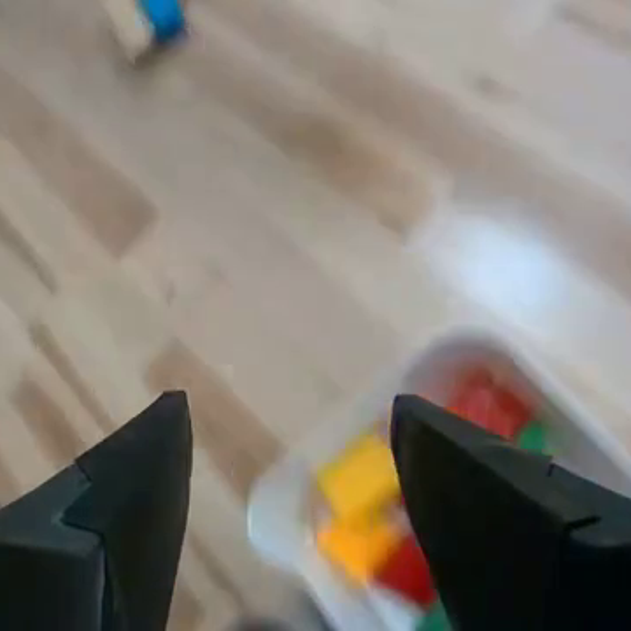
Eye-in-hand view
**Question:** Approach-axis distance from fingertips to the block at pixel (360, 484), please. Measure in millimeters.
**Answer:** 134 millimeters

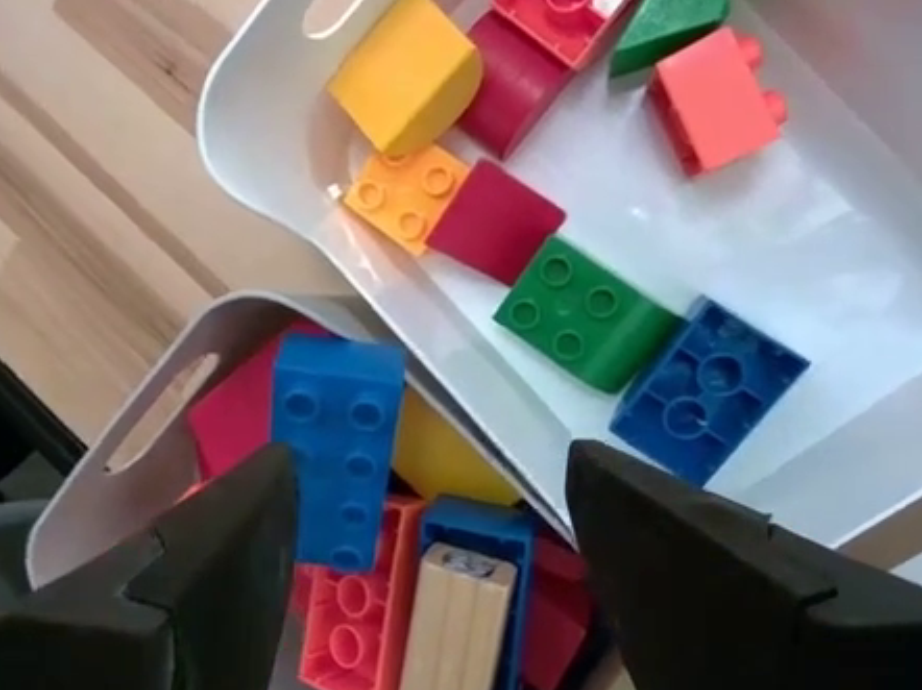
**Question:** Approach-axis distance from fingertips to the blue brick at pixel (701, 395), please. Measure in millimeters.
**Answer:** 88 millimeters

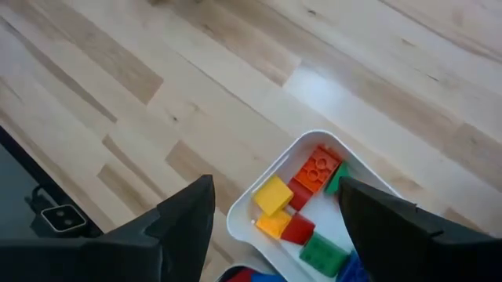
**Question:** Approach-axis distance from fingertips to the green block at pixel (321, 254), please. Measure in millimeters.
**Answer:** 130 millimeters

